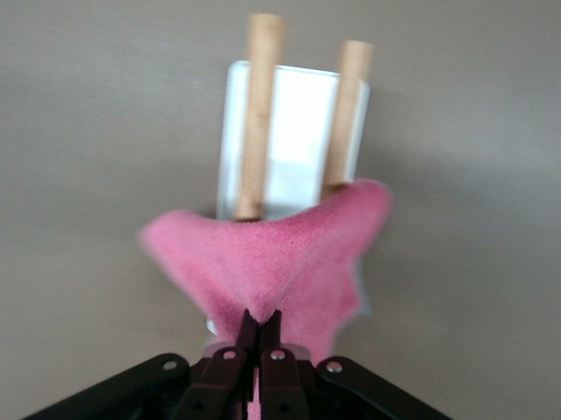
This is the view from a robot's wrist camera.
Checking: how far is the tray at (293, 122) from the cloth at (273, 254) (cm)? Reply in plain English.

The distance of the tray at (293, 122) from the cloth at (273, 254) is about 14.4 cm.

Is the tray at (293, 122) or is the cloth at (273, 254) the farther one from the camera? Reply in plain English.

In this photo, of the tray at (293, 122) and the cloth at (273, 254), the more distant one is the tray.

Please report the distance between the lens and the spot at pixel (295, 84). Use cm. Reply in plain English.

The spot at pixel (295, 84) has a depth from the camera of 26.2 cm.

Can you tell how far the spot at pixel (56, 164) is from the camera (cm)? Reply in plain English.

Along the camera's viewing axis, the spot at pixel (56, 164) is 28.7 cm out.

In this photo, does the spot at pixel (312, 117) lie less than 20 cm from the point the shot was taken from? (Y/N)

N

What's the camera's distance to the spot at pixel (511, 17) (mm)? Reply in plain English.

Measured from the camera, the spot at pixel (511, 17) is 256 mm away.

